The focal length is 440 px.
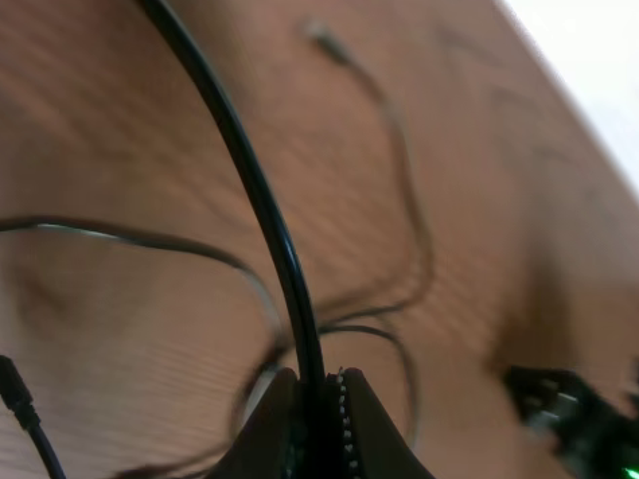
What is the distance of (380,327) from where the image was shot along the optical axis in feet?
1.16

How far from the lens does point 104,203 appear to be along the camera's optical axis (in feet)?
0.76

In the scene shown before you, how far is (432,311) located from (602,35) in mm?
352

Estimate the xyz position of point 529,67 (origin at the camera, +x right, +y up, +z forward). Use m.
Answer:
(0.239, 0.195, 0.493)

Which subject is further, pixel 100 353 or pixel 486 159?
pixel 486 159

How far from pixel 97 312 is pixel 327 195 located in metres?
0.17

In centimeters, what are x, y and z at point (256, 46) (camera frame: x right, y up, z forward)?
(-4.2, 12.7, 28.6)

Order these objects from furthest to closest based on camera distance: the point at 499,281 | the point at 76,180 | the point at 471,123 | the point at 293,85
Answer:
1. the point at 499,281
2. the point at 471,123
3. the point at 293,85
4. the point at 76,180

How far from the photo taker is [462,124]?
418mm

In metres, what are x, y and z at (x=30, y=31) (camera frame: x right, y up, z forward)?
(-0.141, 0.101, 0.211)

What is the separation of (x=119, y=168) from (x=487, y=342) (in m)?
0.38

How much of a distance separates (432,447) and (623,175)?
533 millimetres

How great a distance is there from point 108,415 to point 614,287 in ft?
2.25

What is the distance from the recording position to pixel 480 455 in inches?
17.41

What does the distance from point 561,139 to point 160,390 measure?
533 millimetres

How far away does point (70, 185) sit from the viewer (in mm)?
223

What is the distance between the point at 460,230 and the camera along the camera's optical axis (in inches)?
16.45

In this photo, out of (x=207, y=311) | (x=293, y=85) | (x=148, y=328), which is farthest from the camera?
(x=293, y=85)

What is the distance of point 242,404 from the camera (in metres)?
0.28

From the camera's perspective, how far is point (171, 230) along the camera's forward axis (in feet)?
0.83

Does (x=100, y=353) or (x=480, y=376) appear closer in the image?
(x=100, y=353)

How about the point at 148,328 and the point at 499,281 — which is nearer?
the point at 148,328

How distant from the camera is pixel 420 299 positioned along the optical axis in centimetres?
38.4
